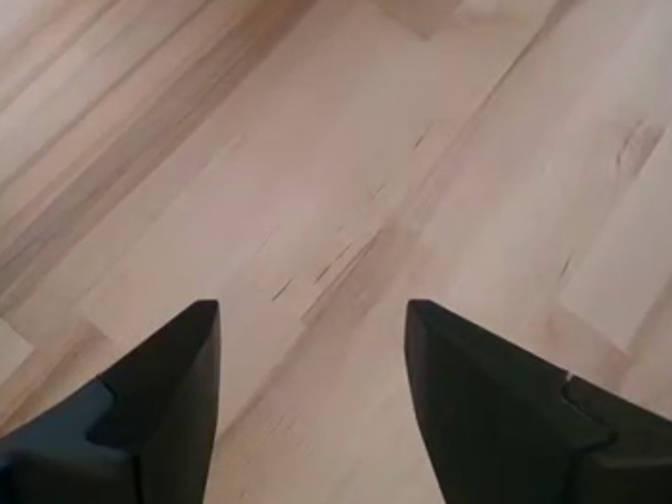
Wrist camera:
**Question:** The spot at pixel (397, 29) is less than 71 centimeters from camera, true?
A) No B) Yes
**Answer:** B) Yes

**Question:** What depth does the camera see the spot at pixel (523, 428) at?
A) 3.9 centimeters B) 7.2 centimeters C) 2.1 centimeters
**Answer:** B) 7.2 centimeters

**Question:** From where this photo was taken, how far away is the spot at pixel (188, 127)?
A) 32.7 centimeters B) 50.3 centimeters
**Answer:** A) 32.7 centimeters

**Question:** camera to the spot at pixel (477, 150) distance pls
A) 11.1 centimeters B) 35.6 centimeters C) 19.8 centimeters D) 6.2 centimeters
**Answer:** B) 35.6 centimeters

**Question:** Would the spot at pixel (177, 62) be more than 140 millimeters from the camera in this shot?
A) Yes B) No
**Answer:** A) Yes

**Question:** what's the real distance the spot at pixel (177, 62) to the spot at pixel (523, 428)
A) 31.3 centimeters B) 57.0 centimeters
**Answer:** A) 31.3 centimeters

